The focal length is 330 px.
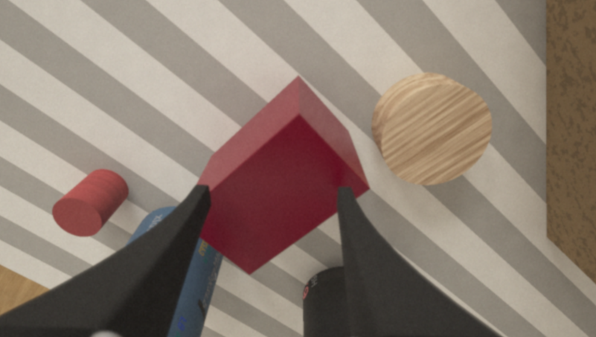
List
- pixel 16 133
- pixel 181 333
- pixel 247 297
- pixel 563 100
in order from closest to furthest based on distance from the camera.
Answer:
1. pixel 181 333
2. pixel 563 100
3. pixel 16 133
4. pixel 247 297

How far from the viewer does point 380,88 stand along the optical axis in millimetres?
166

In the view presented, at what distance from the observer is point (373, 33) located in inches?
6.06

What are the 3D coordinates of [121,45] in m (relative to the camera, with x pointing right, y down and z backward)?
(-0.083, -0.058, -0.156)

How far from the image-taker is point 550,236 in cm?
20.3

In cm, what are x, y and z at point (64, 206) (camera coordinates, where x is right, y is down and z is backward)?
(-11.4, 1.8, -16.1)

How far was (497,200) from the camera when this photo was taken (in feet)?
0.642

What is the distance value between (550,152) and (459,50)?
7.6cm

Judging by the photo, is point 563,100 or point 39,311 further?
point 563,100

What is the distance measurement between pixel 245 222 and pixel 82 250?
148mm

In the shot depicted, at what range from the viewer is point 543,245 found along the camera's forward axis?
21.1cm

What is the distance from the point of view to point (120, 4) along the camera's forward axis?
14.8 centimetres

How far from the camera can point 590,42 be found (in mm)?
131

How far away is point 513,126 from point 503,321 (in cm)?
15.5

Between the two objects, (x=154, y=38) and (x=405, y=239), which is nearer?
(x=154, y=38)

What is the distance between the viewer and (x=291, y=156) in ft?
0.382

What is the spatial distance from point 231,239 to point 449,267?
0.515 ft

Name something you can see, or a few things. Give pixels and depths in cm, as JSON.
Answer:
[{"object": "cylinder", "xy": [431, 128], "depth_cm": 15.0}, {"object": "block", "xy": [278, 178], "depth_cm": 12.0}]
